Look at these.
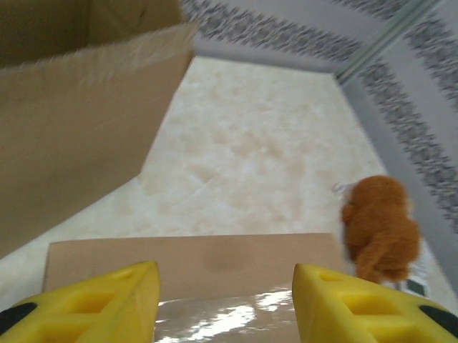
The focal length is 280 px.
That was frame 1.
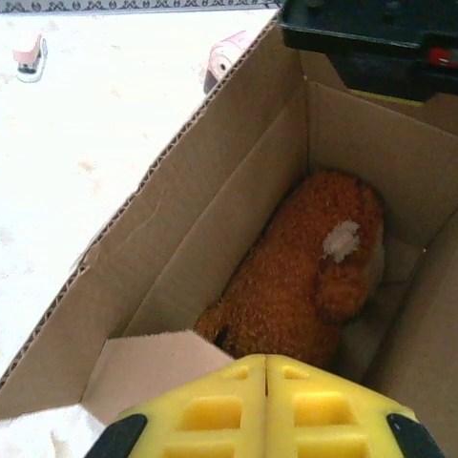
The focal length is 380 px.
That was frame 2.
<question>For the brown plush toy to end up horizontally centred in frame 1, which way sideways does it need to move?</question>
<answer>Left</answer>
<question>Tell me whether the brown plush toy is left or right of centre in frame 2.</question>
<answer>Right</answer>
